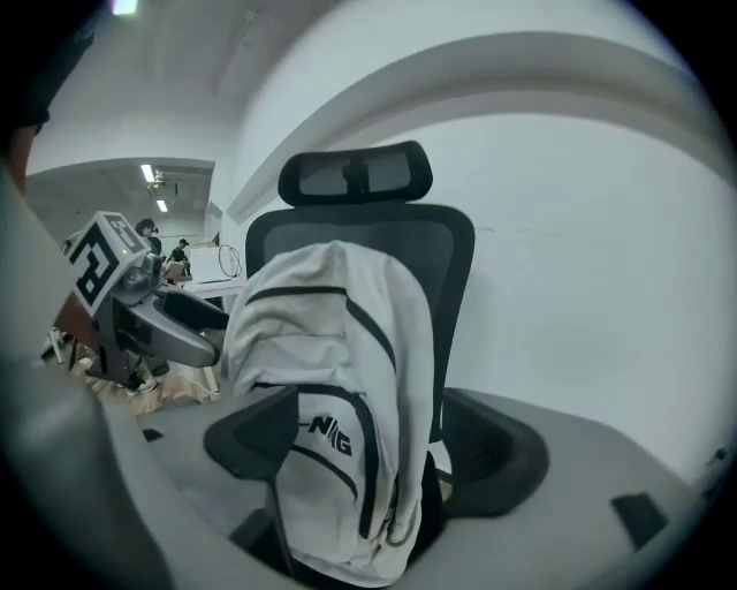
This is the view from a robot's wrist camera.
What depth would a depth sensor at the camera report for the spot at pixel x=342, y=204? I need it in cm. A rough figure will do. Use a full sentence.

The camera is separated from the spot at pixel x=342, y=204 by 39 centimetres.

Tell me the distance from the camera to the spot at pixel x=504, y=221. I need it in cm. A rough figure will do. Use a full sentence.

The z-distance from the camera to the spot at pixel x=504, y=221 is 33 centimetres.

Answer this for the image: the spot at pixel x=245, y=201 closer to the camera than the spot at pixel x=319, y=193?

nope

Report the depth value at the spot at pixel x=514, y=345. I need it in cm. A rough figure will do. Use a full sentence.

Relative to the camera, the spot at pixel x=514, y=345 sits at a depth of 35 centimetres.

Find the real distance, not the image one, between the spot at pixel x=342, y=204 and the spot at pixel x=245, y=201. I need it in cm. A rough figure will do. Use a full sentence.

From the spot at pixel x=342, y=204 to the spot at pixel x=245, y=201 it is 116 centimetres.

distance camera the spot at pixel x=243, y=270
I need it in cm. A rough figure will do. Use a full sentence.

The spot at pixel x=243, y=270 sits 108 centimetres from the camera.

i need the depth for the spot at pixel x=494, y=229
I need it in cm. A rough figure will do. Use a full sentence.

The camera depth at the spot at pixel x=494, y=229 is 35 centimetres.

